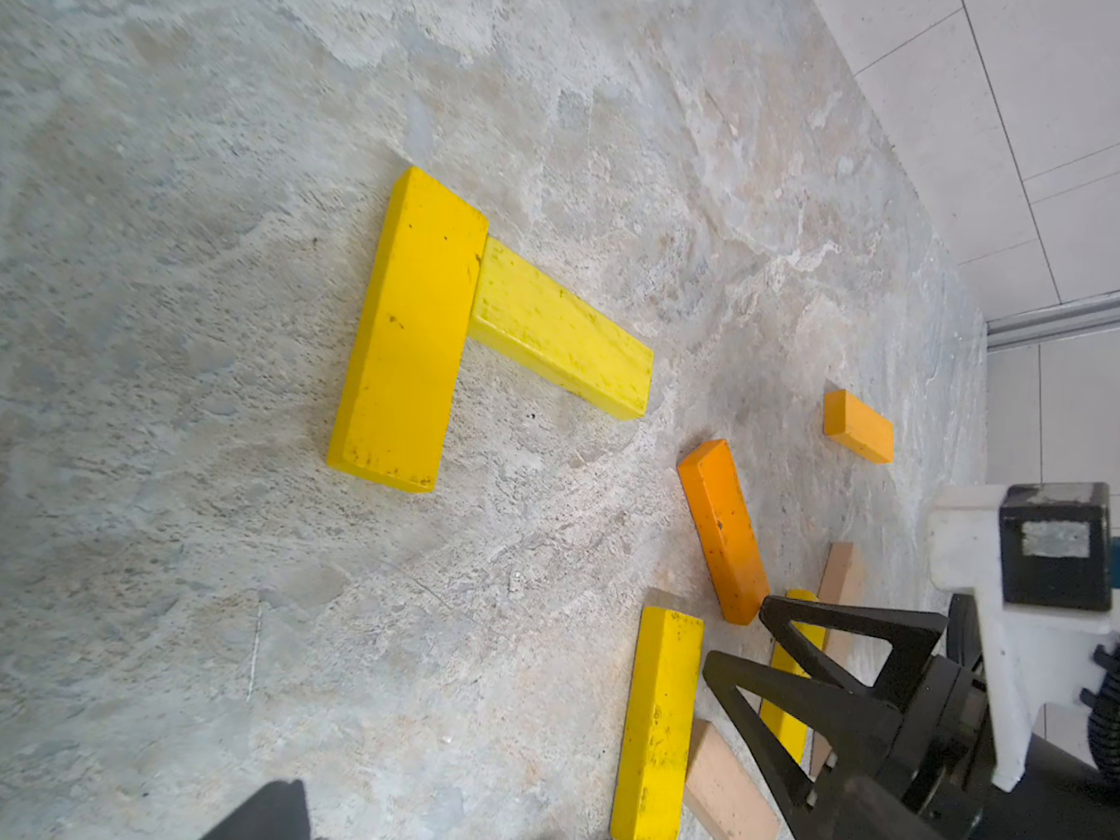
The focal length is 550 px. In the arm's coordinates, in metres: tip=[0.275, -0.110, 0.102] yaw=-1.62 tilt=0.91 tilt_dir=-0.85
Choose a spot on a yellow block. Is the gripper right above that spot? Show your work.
Yellow block: at (390, 429)
Spot straight below the gripper: (358, 699)
Error right in the image ~ 0.000 m
Error up in the image ~ 0.071 m
Image right, in the arm's axes = (cos(yaw), sin(yaw)) = (cos(-1.62), sin(-1.62)) = (-0.049, -0.999)
Image up, in the arm's axes = (-sin(yaw), cos(yaw)) = (0.999, -0.049)
Move = error right * image right + error up * image up = 0.000 * (-0.049, -0.999) + 0.071 * (0.999, -0.049) = (0.071, -0.003) m
Target = tip + move = (0.275, -0.110) + (0.071, -0.003) = (0.346, -0.113) m
Distance to move = sqrt(0.071**2 + (-0.003)**2) = 0.071 m
Lined up (within 0.02 m)? 0.071 >= 0.02, so no
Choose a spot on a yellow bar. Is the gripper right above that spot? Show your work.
Yellow bar: at (649, 798)
Spot straight below the gripper: (358, 699)
Error right in the image ~ 0.114 m
Error up in the image ~ -0.052 m
Image right, in the arm's axes = (cos(yaw), sin(yaw)) = (cos(-1.62), sin(-1.62)) = (-0.049, -0.999)
Image up, in the arm's axes = (-sin(yaw), cos(yaw)) = (0.999, -0.049)
Move = error right * image right + error up * image up = 0.114 * (-0.049, -0.999) + (-0.052) * (0.999, -0.049) = (-0.058, -0.111) m
Target = tip + move = (0.275, -0.110) + (-0.058, -0.111) = (0.217, -0.221) m
Distance to move = sqrt((-0.058)**2 + (-0.111)**2) = 0.125 m
Lined up (within 0.02 m)? 0.125 >= 0.02, so no
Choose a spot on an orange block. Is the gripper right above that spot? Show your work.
Orange block: at (710, 481)
Spot straight below the gripper: (358, 699)
Error right in the image ~ 0.157 m
Error up in the image ~ 0.069 m
Image right, in the arm's axes = (cos(yaw), sin(yaw)) = (cos(-1.62), sin(-1.62)) = (-0.049, -0.999)
Image up, in the arm's axes = (-sin(yaw), cos(yaw)) = (0.999, -0.049)
Move = error right * image right + error up * image up = 0.157 * (-0.049, -0.999) + 0.069 * (0.999, -0.049) = (0.061, -0.160) m
Target = tip + move = (0.275, -0.110) + (0.061, -0.160) = (0.336, -0.270) m
Distance to move = sqrt(0.061**2 + (-0.160)**2) = 0.171 m
Lined up (within 0.02 m)? 0.171 >= 0.02, so no
